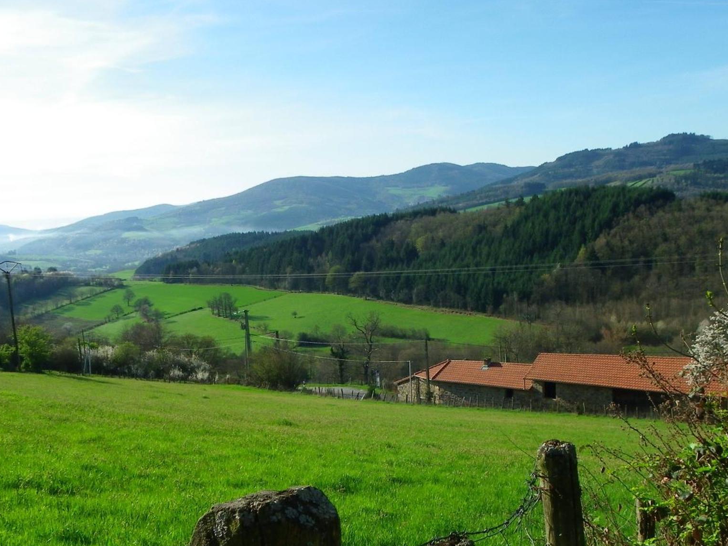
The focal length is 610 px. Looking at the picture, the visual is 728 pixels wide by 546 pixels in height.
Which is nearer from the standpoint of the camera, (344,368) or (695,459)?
(695,459)

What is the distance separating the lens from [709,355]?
4160 millimetres

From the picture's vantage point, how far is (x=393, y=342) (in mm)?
76075

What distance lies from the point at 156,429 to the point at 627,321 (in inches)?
2716

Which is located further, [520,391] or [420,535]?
[520,391]

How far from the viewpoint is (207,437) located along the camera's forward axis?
1296 cm

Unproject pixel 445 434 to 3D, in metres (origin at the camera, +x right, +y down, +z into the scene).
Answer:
(2.82, 5.56, 20.69)

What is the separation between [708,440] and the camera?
301 centimetres

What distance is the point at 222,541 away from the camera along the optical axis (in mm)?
1487

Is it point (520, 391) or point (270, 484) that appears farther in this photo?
point (520, 391)

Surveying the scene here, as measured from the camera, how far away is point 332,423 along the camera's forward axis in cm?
2160

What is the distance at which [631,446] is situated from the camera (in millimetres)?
18547

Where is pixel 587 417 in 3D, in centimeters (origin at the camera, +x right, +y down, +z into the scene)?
(1592, 1034, 4264)

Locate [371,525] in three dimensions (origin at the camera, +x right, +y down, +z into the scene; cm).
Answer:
(8, 270, 642)

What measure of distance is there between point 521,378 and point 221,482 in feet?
161

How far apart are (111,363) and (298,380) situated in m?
22.1

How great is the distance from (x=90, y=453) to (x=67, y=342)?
63.6 metres

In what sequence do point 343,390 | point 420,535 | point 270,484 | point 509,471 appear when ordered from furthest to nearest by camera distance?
1. point 343,390
2. point 509,471
3. point 270,484
4. point 420,535

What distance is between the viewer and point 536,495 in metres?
3.28

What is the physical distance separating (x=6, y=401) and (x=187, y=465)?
11.3 m

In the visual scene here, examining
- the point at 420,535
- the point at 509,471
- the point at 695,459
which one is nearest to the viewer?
the point at 695,459

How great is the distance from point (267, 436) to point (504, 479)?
612 cm

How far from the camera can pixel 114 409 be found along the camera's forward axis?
18.7 m
